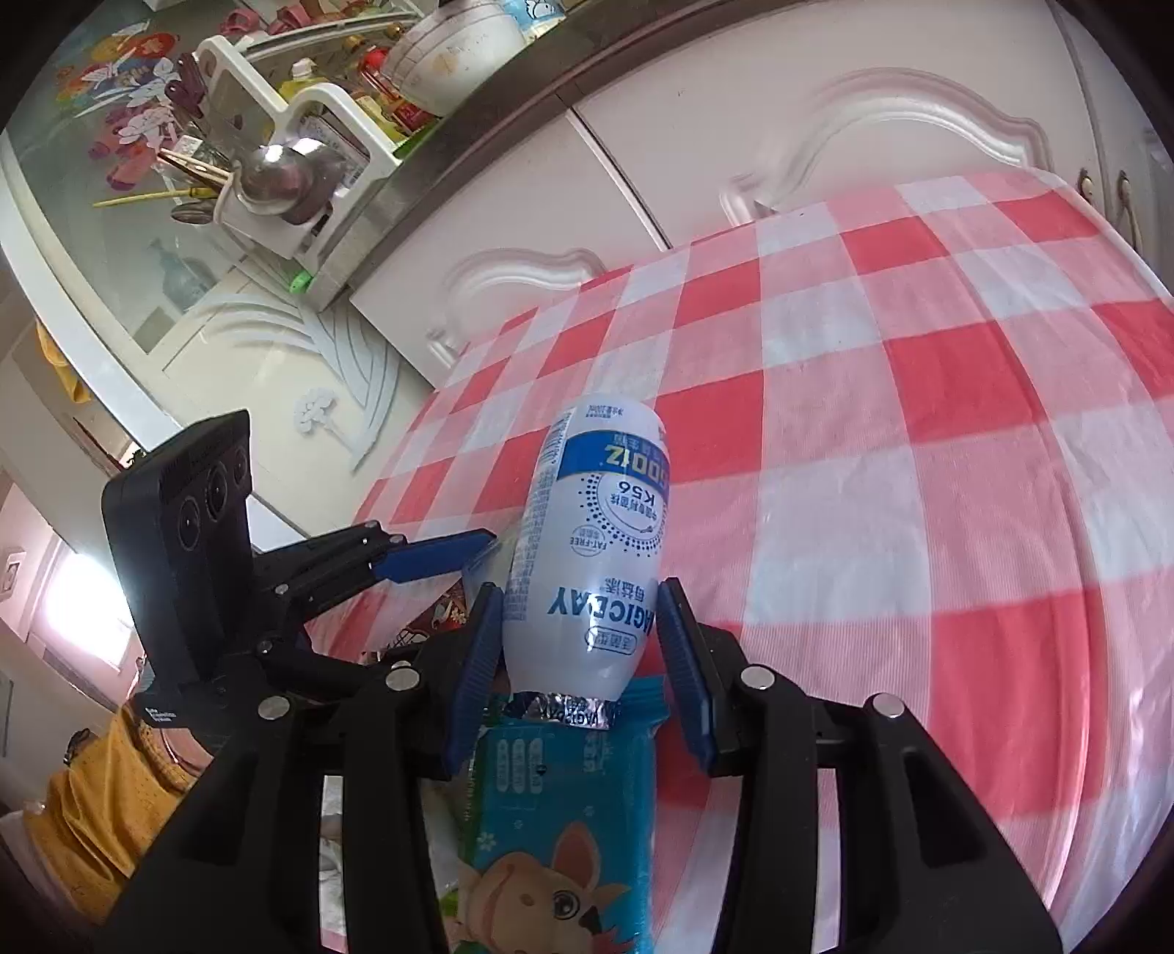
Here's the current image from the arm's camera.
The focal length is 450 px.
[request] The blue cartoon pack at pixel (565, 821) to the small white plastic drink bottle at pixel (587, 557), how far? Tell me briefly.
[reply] My estimate is 7.4 centimeters.
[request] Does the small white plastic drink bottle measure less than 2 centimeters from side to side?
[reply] No.
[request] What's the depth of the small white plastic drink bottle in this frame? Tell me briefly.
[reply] Estimated at 10.7 centimeters.
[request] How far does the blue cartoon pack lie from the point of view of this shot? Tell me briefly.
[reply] It's 9.4 centimeters away.
